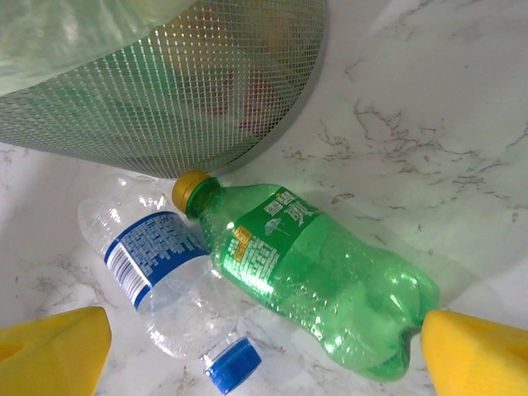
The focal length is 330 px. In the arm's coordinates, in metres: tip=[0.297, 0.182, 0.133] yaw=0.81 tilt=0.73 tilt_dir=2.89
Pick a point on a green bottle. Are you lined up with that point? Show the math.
Green bottle: pixel (313, 281)
Going straight down, the gripper lands at: (321, 303)
Offset right in the image: about -0.003 m
Offset up in the image: about 0.009 m
Image right, in the arm's axes = (cos(yaw), sin(yaw)) = (cos(0.81), sin(0.81)) = (0.689, 0.724)
Image up, in the arm's axes = (-sin(yaw), cos(yaw)) = (-0.724, 0.689)
Move = offset right * image right + offset up * image up = -0.003 * (0.689, 0.724) + 0.009 * (-0.724, 0.689) = (-0.009, 0.004) m
Target = tip + move = (0.297, 0.182) + (-0.009, 0.004) = (0.288, 0.186) m
Length of the move = sqrt((-0.009)^2 + 0.004^2) = 0.010 m
Lined up (within 0.02 m)? 0.010 < 0.02, so yes
